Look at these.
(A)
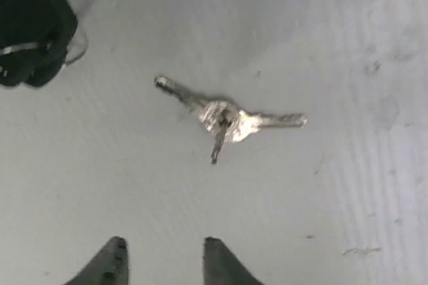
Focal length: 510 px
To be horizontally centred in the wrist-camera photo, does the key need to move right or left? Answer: right
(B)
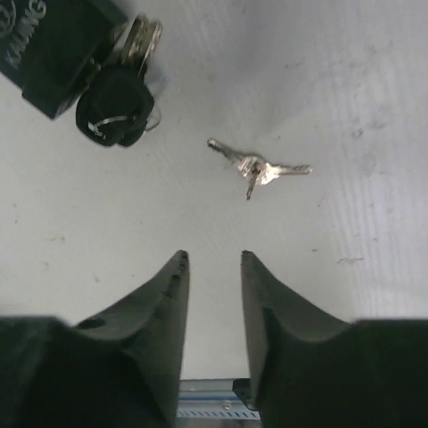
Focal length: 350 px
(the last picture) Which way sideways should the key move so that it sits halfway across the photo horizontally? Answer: right
